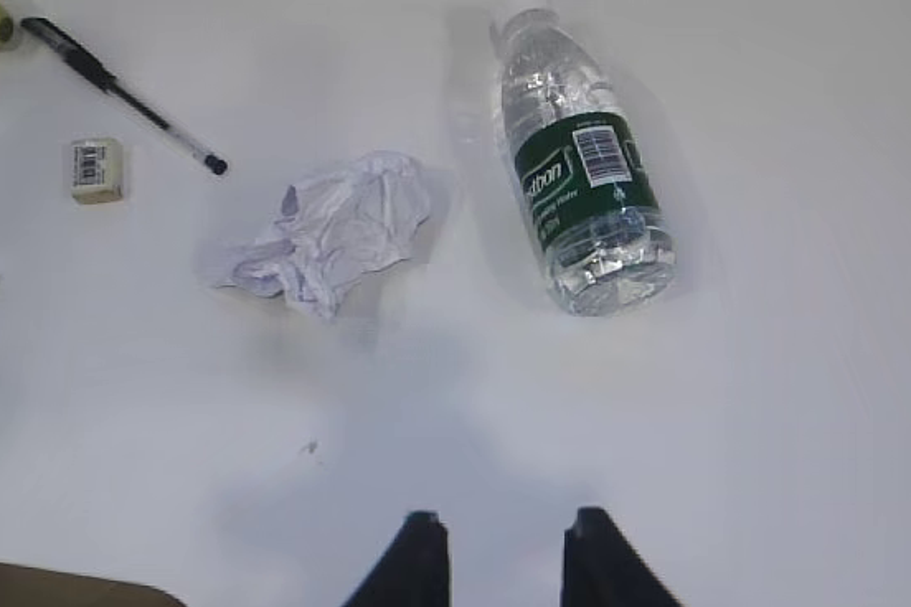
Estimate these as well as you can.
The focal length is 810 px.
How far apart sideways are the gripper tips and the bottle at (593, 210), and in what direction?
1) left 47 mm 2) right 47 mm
2

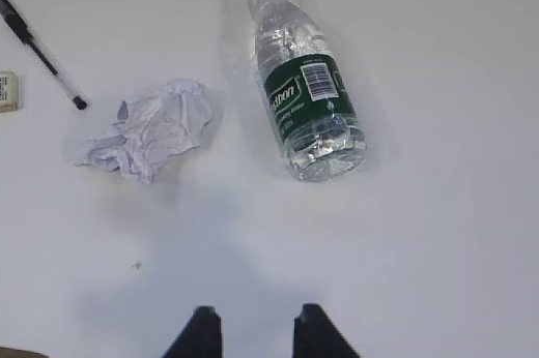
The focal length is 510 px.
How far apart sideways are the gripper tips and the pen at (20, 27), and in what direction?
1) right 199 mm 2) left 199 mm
2

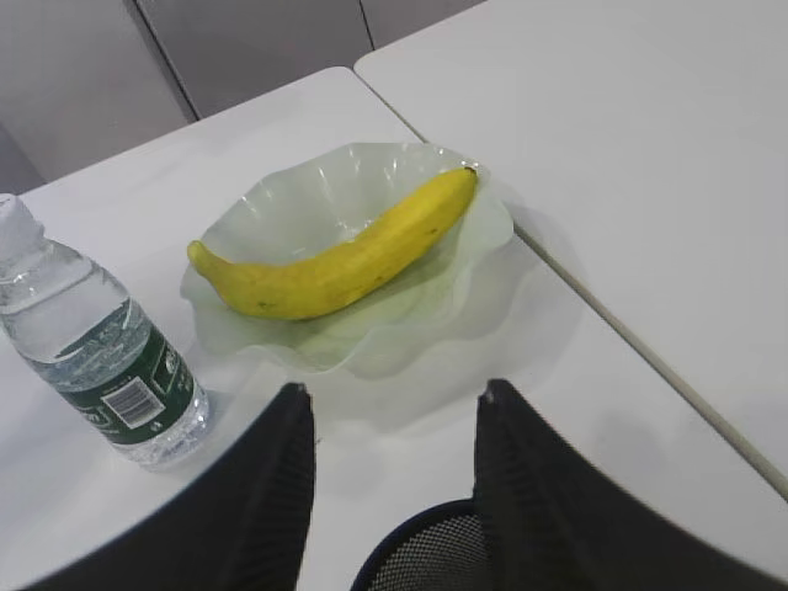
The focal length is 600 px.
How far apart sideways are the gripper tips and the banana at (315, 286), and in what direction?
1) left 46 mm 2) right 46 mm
1

